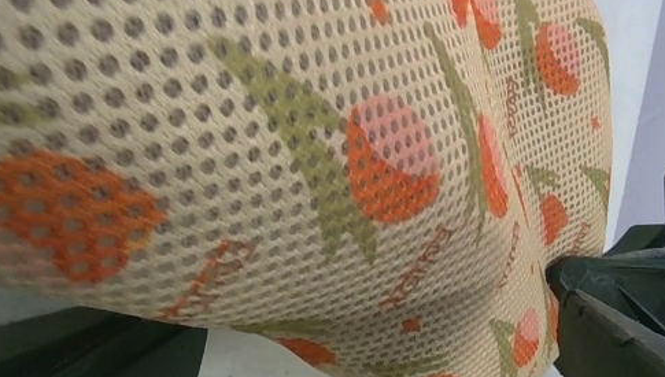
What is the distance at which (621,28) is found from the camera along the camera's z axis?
46.7 centimetres

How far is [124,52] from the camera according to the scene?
0.070 m

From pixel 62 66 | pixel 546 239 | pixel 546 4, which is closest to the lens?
pixel 62 66

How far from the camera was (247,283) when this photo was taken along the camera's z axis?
96 mm

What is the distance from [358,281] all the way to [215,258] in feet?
0.105

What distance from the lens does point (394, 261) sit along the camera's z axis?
0.113 meters

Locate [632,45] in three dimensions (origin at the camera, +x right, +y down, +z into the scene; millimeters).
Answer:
(267, -127, 510)

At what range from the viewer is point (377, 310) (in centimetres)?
12.3

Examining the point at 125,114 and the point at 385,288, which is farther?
the point at 385,288

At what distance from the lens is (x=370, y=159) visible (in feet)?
0.324

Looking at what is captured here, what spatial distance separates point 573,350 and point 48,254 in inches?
4.19

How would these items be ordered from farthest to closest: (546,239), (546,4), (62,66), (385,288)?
(546,239)
(546,4)
(385,288)
(62,66)

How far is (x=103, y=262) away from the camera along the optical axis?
81 millimetres

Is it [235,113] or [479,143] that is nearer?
[235,113]

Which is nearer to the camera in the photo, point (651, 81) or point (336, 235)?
point (336, 235)

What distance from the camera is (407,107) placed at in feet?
0.341

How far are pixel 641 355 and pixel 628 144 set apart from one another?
1.810 feet

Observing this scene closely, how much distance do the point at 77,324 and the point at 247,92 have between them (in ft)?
0.266

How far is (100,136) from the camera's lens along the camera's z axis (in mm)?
72

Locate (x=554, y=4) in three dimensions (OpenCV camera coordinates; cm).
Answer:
(7.6, -6.3, 20.0)

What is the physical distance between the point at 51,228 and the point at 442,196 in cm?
6.8

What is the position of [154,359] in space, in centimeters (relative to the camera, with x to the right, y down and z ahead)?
(-3.5, 3.4, 12.0)

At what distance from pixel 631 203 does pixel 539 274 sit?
495 mm
